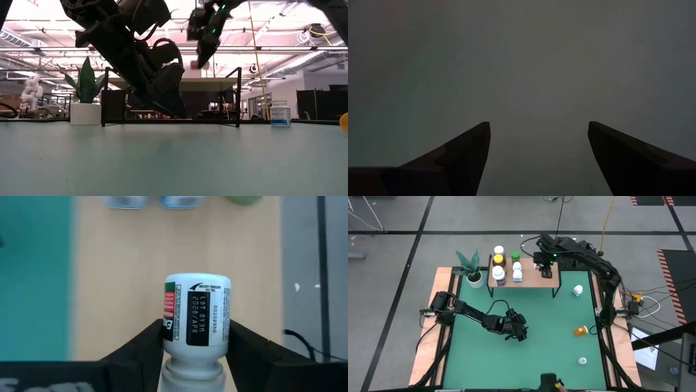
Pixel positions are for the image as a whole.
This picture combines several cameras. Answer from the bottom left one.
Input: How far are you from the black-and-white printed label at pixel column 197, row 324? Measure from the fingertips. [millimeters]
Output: 29 millimeters from the fingertips.
